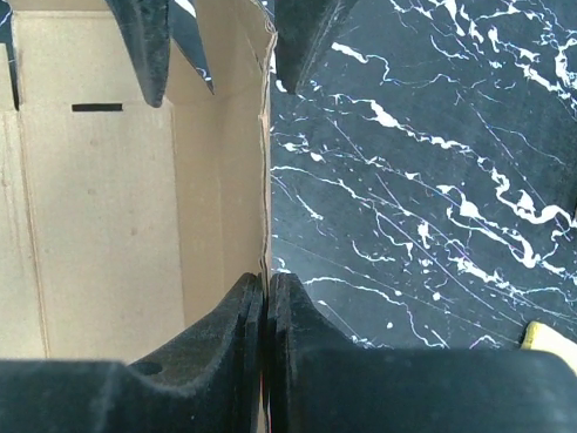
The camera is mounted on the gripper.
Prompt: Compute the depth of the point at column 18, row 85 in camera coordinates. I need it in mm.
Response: 281

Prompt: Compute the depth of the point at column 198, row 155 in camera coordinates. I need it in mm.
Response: 292

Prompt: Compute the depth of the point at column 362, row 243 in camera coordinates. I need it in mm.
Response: 366

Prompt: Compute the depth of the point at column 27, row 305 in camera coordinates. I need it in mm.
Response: 285

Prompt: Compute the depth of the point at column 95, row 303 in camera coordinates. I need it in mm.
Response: 294

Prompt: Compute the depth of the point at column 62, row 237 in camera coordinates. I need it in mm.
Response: 289

